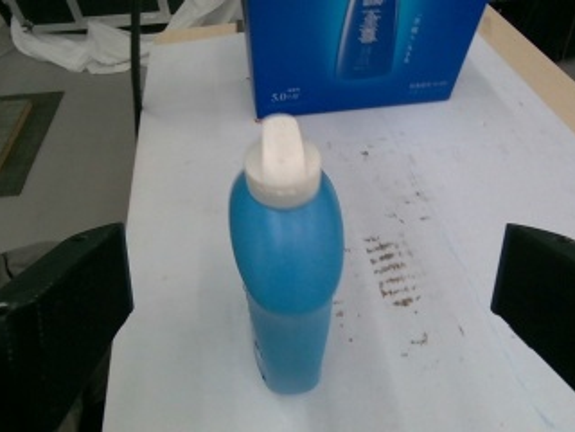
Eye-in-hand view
Prompt: How far is the surface at [13, 54] from me, looking through this camera? (in m) Reply in plain English.
Response: Measured from the camera, the surface at [13, 54] is 1.802 m away.

Prompt: i need the depth for the surface at [521, 166]
(in m) Reply in plain English.
Response: The surface at [521, 166] appears at a camera distance of 0.426 m.

Prompt: Estimate how far from the lens the surface at [354, 90] is. (in m) Reply in plain English.
Response: The surface at [354, 90] is at a depth of 0.465 m.

Prompt: Depth of the surface at [387, 139] from the viewer? (in m) Reply in plain English.
Response: The surface at [387, 139] appears at a camera distance of 0.454 m.

